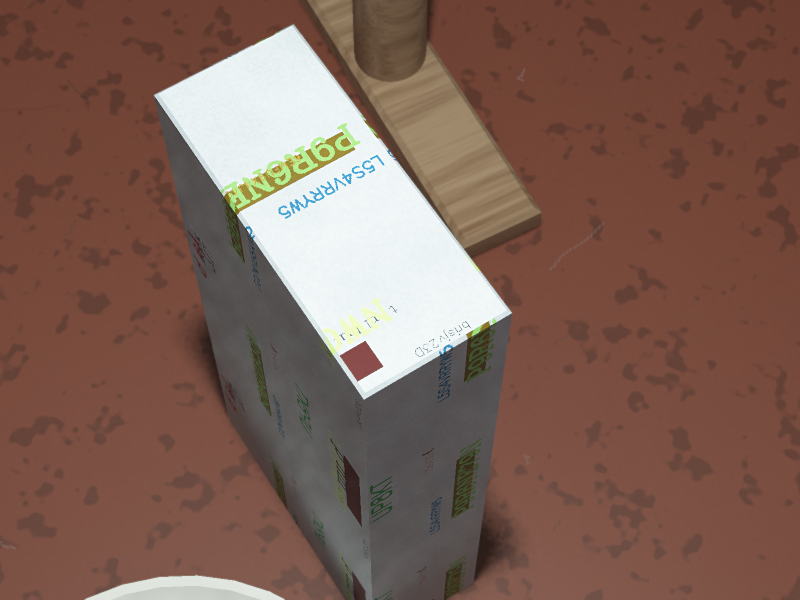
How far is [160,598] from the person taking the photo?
1.510 ft

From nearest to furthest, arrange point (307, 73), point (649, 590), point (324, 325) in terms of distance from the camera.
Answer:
point (324, 325) → point (307, 73) → point (649, 590)

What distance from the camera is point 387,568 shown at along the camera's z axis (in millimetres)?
419

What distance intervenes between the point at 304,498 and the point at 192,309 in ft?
0.333

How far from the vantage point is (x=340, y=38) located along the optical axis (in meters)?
0.563

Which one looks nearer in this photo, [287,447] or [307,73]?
[307,73]

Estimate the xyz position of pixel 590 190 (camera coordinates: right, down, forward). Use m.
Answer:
(0.065, -0.037, 0.549)

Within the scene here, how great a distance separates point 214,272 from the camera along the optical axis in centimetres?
39.4

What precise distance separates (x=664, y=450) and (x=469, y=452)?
14.1 cm

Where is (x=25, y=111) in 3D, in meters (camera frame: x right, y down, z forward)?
(-0.132, -0.066, 0.563)

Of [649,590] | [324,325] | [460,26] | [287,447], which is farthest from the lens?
[460,26]

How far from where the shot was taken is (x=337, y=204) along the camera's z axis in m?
0.335

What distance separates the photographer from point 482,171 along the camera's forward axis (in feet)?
1.765

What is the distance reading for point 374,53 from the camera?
1.778 feet

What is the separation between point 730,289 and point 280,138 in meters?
0.234

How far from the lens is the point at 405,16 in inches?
20.63

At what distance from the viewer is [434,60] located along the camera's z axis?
0.559m

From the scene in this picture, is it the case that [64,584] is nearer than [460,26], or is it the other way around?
[64,584]

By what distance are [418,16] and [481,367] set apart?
218mm

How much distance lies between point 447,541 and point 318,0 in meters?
0.225

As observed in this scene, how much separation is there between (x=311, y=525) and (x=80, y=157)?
168 mm

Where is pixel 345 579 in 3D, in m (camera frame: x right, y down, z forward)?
(-0.016, 0.080, 0.460)
